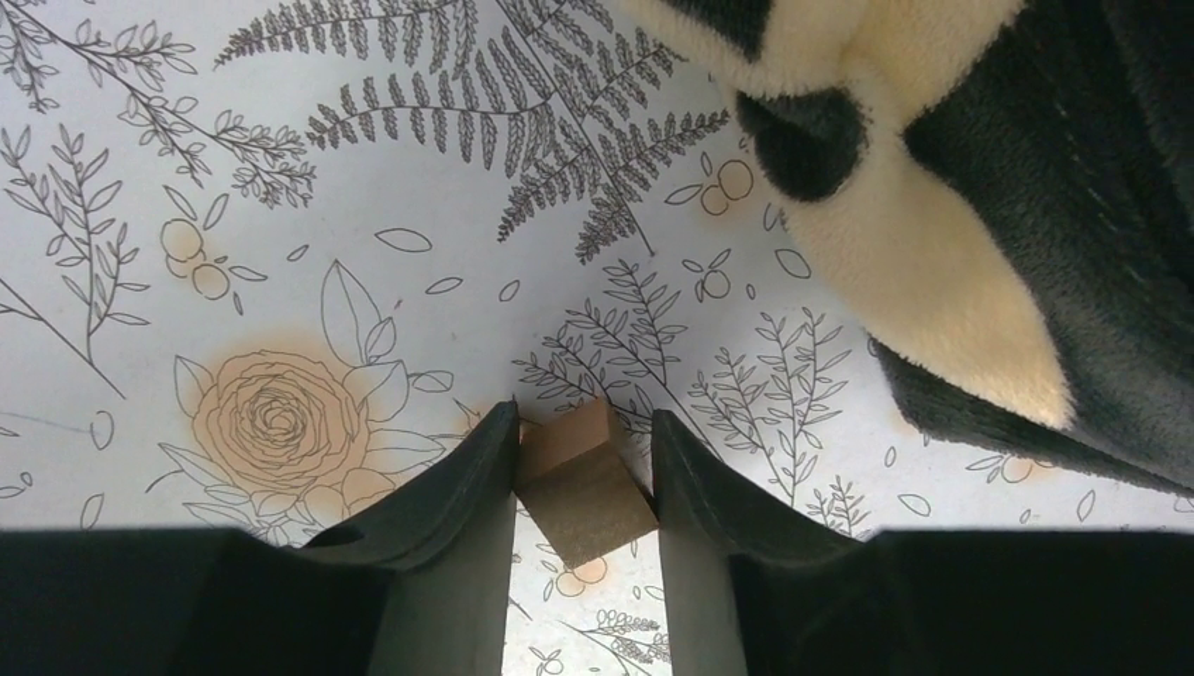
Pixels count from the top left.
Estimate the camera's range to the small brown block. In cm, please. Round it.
Around 13 centimetres.
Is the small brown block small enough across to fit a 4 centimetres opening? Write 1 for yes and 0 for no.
1
